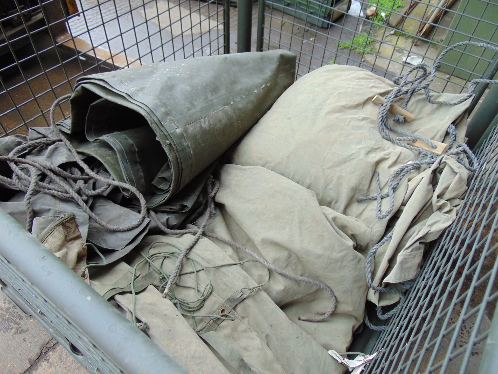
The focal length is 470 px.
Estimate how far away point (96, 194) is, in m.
1.186
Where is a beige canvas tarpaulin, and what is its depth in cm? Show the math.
Location: (346, 145)
Endpoints: (260, 121), (463, 183)
Apparent size = √((463 - 260)² + (183 - 121)²) = 212 px
Physical size ≈ 57.8 cm
Distance from the camera = focal length · physical size / apparent size = 470 · 57.8 / 212 = 128.1 cm
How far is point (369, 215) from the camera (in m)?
1.192
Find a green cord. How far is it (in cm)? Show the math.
Location: (195, 287)
Endpoints: (133, 268), (251, 292)
Apparent size = √((251 - 133)² + (292 - 268)²) = 120 px
Physical size ≈ 28.1 cm
Distance from the camera = focal length · physical size / apparent size = 470 · 28.1 / 120 = 110.1 cm
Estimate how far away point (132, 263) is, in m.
1.151
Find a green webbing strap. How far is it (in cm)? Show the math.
Location: (126, 284)
Endpoints: (97, 292), (157, 276)
Apparent size = √((157 - 97)² + (292 - 276)²) = 62 px
Physical size ≈ 14.0 cm
Distance from the camera = focal length · physical size / apparent size = 470 · 14.0 / 62 = 106.1 cm
